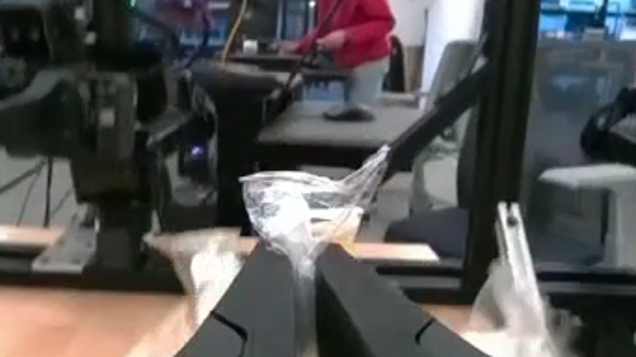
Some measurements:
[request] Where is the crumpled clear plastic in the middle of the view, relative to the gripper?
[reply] It is between the tips of the black gripper's fingers and sticks up above them.
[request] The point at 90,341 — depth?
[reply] 19.0in.
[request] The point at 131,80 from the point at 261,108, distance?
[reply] 27.2in.
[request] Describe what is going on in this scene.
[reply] A black gripper holds something in crumpled clear plastic above a light wooden surface. Behind it are dark robotic equipment, black frame posts and some chairs. A person in a red top stands in the background.
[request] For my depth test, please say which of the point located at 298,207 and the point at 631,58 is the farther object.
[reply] The point at 631,58.
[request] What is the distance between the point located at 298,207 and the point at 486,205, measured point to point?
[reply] 19.9in.
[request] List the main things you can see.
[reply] Black gripper, clear plastic wrapping, wooden surface, robotic equipment, black frame, chairs, person
